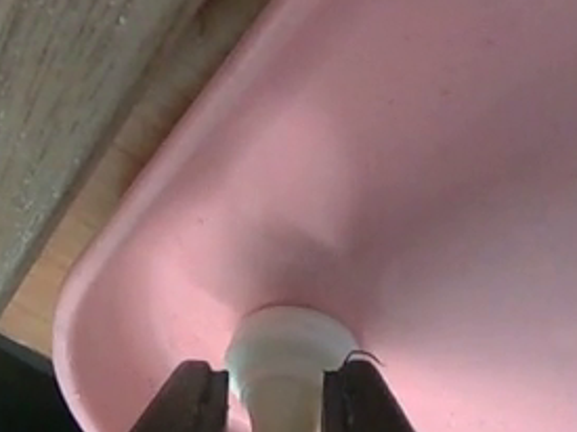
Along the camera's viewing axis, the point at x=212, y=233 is 10 centimeters out.
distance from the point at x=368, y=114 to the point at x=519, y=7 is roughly 2 centimeters
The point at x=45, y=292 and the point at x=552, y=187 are 7 centimeters apart.
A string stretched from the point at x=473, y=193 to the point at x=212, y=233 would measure 3 centimeters.
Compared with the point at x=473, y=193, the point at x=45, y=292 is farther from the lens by 3 centimeters.
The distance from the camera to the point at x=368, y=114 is 8 centimeters.
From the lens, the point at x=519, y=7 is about 7 centimeters away.
